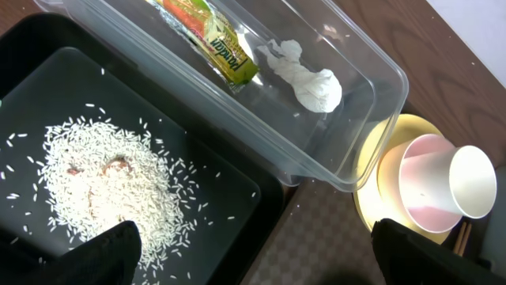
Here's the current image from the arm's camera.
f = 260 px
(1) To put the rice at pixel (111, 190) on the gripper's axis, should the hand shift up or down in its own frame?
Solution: Down
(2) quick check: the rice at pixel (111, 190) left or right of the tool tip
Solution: Left
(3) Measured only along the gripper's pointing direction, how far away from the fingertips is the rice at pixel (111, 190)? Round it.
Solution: 12 cm
